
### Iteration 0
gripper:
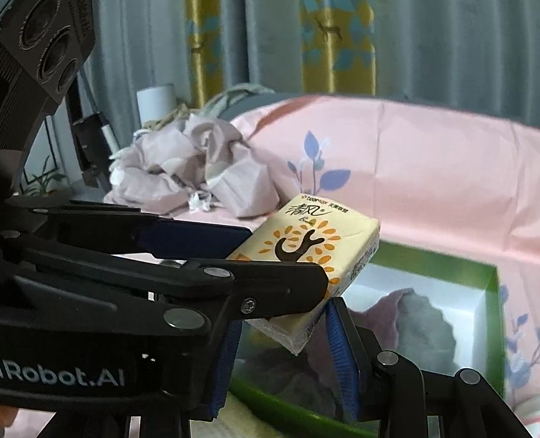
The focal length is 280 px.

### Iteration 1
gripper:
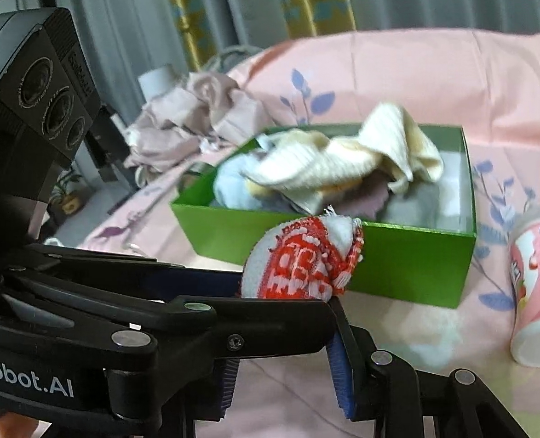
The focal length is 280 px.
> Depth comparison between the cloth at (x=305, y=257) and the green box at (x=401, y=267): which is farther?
The green box.
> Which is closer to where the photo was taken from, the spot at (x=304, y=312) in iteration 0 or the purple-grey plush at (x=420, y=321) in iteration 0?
The spot at (x=304, y=312) in iteration 0.
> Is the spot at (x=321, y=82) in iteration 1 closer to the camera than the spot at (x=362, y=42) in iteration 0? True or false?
True.
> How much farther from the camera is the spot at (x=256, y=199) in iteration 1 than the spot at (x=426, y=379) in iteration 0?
7.5 in.
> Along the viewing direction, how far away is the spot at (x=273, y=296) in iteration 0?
3.3 in.
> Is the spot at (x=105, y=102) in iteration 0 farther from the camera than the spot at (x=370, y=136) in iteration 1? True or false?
True.
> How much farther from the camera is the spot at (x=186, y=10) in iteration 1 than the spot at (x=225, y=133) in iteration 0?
16.6 in.
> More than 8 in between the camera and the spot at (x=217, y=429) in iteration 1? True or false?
False.
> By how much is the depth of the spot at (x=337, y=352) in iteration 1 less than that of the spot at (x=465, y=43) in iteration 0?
18.7 in.
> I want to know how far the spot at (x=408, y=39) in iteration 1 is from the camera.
15.6 in.
